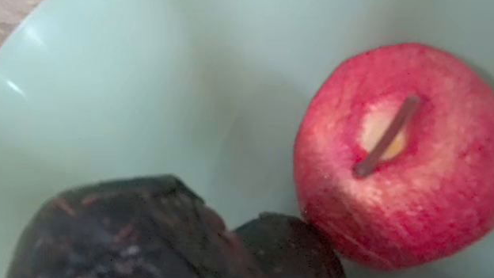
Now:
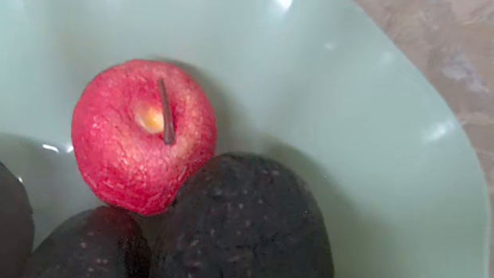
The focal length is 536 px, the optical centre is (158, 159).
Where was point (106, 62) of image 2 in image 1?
[444, 46]
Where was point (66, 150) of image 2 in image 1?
hidden
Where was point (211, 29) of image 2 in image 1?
out of view
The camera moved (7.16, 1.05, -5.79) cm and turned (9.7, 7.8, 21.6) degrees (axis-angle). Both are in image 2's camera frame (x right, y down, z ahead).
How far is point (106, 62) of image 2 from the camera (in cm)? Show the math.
In image 1: (444, 46)
Lens distortion: small, but non-square pixels can throw off triangulation
Depth ≈ 22.7 cm
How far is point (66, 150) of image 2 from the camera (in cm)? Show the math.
In image 1: hidden, so can't triangulate
Depth ≈ 23.6 cm
